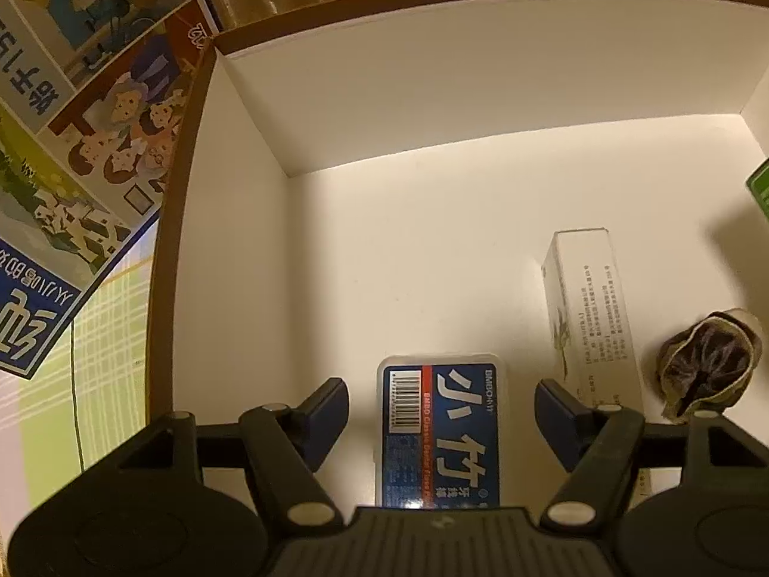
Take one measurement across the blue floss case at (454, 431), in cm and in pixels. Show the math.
True size ≈ 4.9 cm
Endpoints: (379, 432), (498, 431)
Size in pixels = √((498 − 379)² + (432 − 431)²) = 119 px
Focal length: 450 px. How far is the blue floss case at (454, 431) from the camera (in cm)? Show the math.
Distance from the camera = focal length × true size / size in pixels = 450 × 4.9 / 119 = 18.5 cm
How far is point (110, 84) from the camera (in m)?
0.177
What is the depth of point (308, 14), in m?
0.168
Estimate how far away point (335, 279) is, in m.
0.241
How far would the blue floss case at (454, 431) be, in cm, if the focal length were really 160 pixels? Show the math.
Distance from the camera = focal length × true size / size in pixels = 160 × 4.9 / 119 = 6.6 cm
